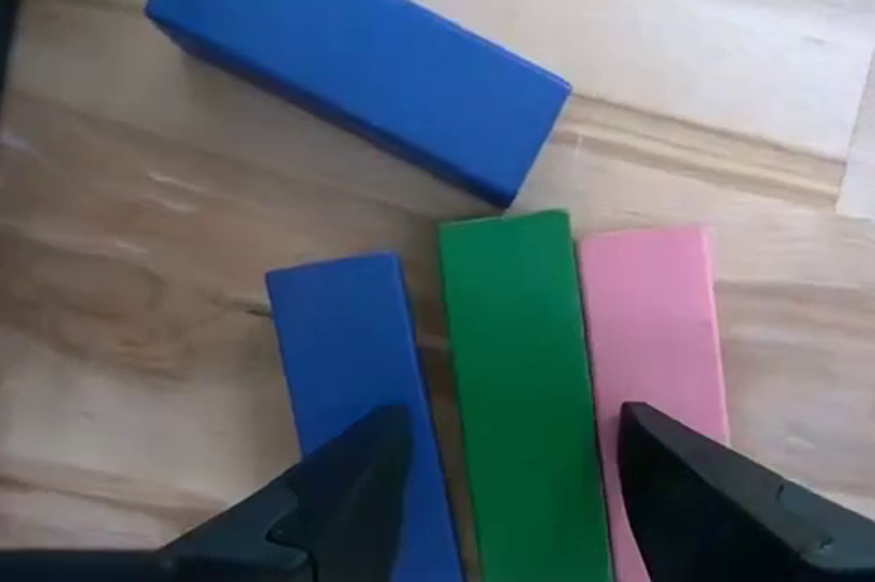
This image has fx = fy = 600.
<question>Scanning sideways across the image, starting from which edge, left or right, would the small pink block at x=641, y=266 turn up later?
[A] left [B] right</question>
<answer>[A] left</answer>
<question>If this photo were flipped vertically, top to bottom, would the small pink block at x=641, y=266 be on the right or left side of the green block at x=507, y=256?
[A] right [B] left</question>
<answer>[A] right</answer>
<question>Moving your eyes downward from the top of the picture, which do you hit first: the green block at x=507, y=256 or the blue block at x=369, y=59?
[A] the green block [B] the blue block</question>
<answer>[B] the blue block</answer>
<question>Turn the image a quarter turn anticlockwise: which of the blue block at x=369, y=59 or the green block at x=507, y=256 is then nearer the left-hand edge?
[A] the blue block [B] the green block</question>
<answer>[A] the blue block</answer>
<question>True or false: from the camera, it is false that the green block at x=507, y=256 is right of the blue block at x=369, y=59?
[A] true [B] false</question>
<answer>[B] false</answer>
